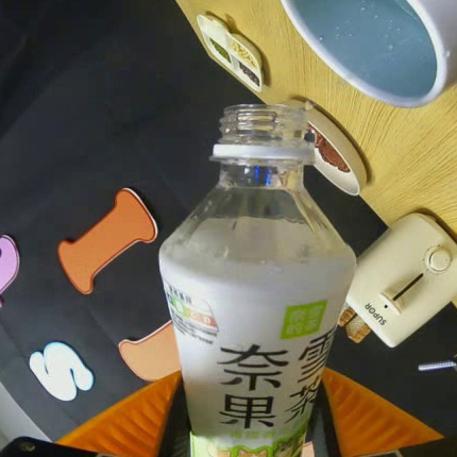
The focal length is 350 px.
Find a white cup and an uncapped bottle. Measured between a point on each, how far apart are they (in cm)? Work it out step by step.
White cup: at (411, 2), depth ≈ 6.3 cm
Uncapped bottle: at (254, 300), depth ≈ 8.3 cm
Gap across the image ≈ 9.4 cm
Depth gap = 8.3 − 6.3 = 2.0 cm
Straight-line distance = √(gap across the image² + depth gap²) = √(9.4² + 2.0²) = 9.6 cm
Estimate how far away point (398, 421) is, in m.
0.093
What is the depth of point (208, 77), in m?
0.786
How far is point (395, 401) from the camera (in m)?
0.631
